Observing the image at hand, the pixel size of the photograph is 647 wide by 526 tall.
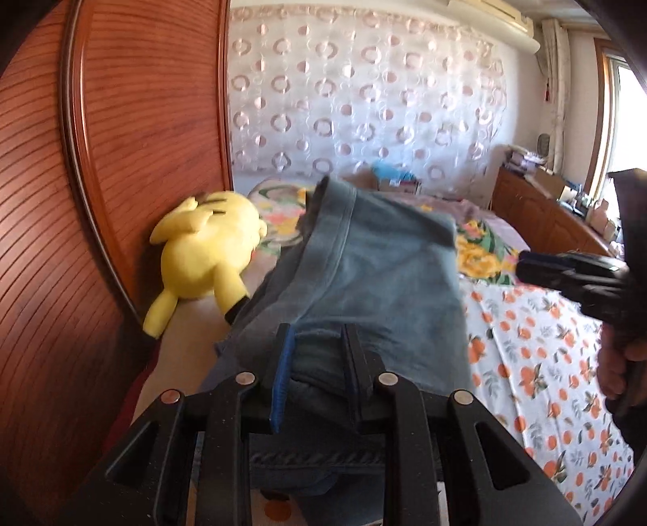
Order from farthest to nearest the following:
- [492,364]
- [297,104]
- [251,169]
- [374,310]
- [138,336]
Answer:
[251,169]
[297,104]
[138,336]
[492,364]
[374,310]

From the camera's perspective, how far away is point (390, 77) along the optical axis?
4.508ft

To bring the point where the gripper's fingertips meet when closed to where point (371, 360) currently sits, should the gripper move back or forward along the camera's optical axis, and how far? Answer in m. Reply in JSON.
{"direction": "back", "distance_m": 0.041}

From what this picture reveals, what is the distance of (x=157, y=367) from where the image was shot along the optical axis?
43.1cm

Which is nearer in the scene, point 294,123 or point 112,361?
point 112,361

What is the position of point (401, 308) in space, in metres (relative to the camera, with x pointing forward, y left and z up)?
(0.139, -0.049, -0.021)

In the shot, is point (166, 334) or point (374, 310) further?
point (166, 334)

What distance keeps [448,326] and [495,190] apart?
7.732 feet

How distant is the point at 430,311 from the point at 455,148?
2.079 m

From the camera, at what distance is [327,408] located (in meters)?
0.096

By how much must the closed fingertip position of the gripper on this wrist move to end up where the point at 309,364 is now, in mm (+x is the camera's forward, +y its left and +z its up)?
(-25, 3, -6)

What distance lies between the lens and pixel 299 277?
0.140m

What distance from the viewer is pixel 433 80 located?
1323mm

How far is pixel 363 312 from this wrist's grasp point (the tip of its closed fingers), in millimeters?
28

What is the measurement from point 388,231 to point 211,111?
911 millimetres

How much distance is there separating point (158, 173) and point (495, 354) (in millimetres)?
799

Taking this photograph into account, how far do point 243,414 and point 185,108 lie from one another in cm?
84.8

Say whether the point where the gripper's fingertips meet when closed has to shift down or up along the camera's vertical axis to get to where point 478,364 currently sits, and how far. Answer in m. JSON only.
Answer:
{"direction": "down", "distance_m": 0.073}

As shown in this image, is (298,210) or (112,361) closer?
(112,361)

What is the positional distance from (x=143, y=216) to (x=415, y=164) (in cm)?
190.2

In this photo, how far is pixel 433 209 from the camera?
116.8 centimetres

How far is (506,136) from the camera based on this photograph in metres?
1.449

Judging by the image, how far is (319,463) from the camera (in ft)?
0.309

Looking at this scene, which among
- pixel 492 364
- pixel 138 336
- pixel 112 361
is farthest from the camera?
pixel 138 336

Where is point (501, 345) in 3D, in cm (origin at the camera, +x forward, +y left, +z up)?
(25.4, -24.2, -9.6)

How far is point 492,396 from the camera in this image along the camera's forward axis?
202 mm

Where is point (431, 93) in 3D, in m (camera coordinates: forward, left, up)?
(1.395, -0.866, 1.359)
